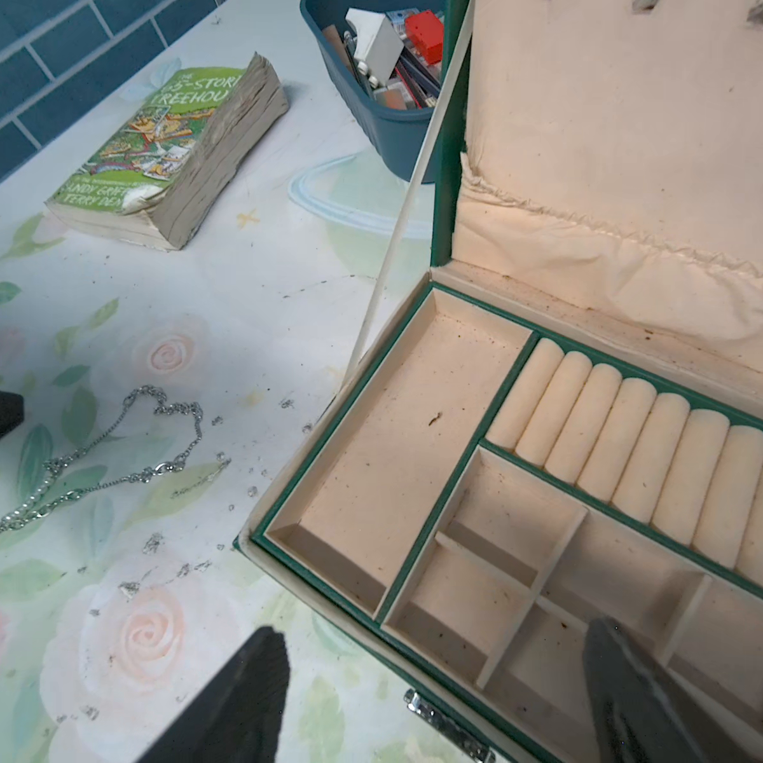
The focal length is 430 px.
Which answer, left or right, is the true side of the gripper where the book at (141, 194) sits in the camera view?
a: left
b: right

a

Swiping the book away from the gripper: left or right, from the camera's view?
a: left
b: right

a

